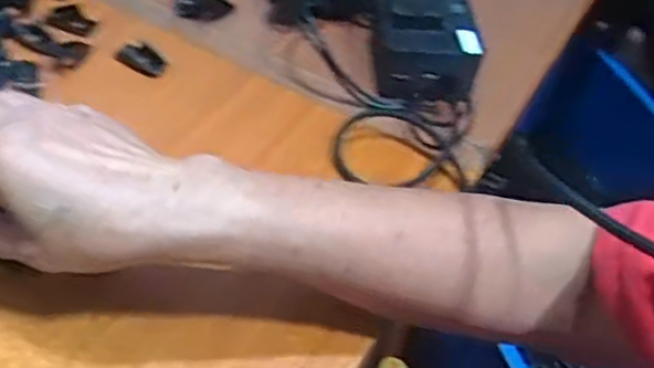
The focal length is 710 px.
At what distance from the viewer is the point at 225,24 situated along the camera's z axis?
570 millimetres

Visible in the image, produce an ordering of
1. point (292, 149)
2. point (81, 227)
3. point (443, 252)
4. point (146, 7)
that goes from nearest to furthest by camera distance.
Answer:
point (81, 227) → point (443, 252) → point (292, 149) → point (146, 7)

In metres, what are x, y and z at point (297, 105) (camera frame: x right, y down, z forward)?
(-0.022, -0.056, 0.517)

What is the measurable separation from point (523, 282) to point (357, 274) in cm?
8.3

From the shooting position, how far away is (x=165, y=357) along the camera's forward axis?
1.237 feet

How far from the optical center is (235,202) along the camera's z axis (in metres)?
0.33

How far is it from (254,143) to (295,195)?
173mm

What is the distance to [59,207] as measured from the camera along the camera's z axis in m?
0.31

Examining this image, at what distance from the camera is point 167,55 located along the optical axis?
1.751ft

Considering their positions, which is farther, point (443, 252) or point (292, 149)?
point (292, 149)

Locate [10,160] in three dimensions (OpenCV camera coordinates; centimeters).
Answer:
(-14.0, -1.0, 31.4)

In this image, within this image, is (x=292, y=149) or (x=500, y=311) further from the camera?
(x=292, y=149)

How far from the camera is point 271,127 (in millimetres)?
512

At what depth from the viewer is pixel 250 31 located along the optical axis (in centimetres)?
57.2

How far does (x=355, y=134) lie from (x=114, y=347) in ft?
0.72

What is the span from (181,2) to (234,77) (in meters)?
0.09

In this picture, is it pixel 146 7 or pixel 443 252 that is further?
pixel 146 7

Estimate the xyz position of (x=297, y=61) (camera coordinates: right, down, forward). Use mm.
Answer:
(-23, -94, 550)

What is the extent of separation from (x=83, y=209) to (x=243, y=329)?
0.12 meters

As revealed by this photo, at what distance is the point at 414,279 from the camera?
1.133ft

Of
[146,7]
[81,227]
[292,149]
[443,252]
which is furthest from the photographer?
[146,7]

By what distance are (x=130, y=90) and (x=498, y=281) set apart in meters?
0.31

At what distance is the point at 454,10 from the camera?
0.54 m
